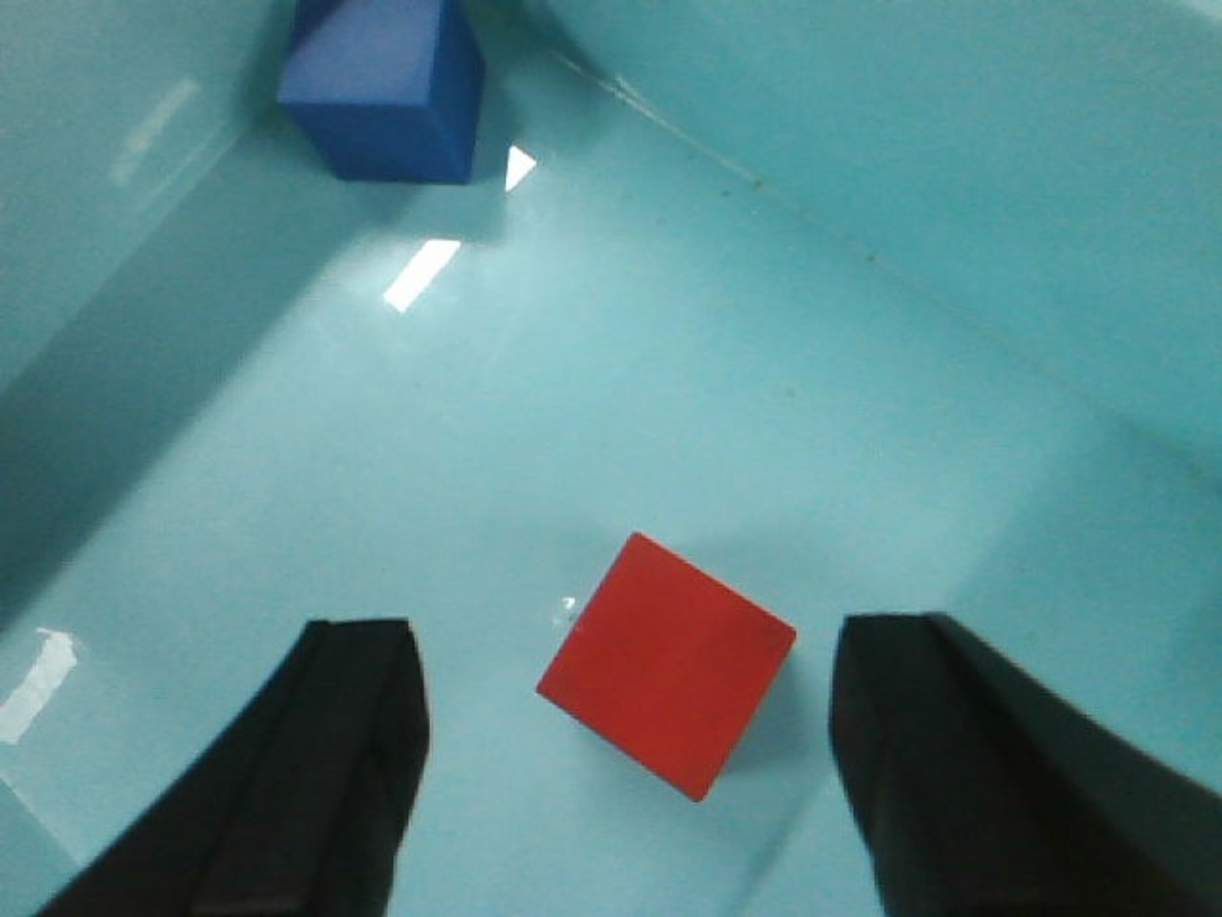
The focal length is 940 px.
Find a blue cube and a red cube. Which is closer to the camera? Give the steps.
Blue cube: pixel (384, 86), depth ≈ 21.5 cm
Red cube: pixel (667, 661), depth ≈ 17.0 cm
Comparison: 17.0 < 21.5
Answer: red cube
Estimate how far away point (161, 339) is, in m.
0.237
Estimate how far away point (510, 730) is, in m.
0.211
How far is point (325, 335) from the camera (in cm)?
23.8
